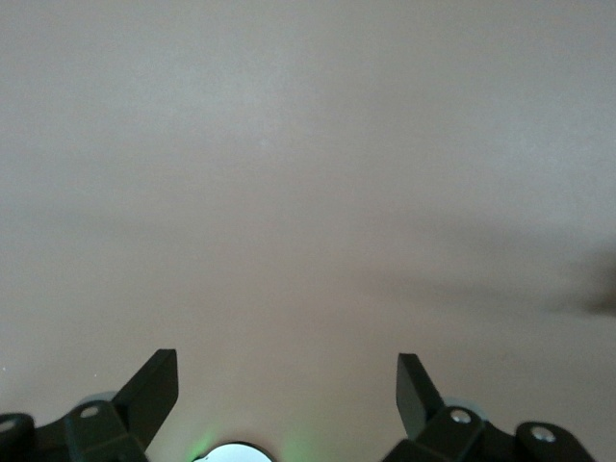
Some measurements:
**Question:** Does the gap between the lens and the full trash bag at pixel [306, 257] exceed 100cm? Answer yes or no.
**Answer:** I can't find the full trash bag in this picture.

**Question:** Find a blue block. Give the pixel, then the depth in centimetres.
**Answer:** I can't see the blue block here.

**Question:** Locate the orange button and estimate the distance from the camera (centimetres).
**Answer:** I don't see any orange button in this image.

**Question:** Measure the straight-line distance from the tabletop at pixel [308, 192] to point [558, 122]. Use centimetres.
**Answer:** Around 34.1cm

